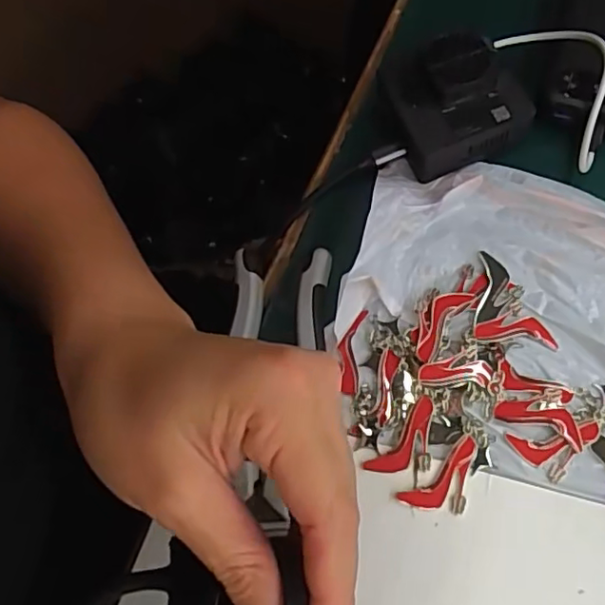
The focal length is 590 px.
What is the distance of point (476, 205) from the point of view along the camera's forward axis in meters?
0.333

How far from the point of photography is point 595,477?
27.9 cm

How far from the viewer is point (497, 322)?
0.307m

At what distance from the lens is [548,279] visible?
0.313 meters

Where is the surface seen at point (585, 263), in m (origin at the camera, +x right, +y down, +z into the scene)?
(0.166, -0.023, 0.312)

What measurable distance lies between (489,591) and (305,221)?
22.3 cm

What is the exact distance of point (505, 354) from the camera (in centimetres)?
30.4

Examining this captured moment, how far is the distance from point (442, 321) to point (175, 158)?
56.8cm

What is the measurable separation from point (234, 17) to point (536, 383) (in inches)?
33.44

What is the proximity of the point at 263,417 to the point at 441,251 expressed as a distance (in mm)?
192

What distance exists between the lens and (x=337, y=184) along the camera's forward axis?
1.177ft

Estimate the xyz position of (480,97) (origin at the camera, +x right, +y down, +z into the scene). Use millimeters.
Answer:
(109, -123, 327)

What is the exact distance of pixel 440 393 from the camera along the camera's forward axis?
0.993 feet

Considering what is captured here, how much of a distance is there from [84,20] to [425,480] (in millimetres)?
1030

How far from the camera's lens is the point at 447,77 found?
1.055ft

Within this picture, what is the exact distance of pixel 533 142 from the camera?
0.343 meters

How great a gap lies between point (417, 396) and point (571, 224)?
0.136 meters

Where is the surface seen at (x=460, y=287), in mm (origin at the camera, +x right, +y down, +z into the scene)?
(94, -9, 325)
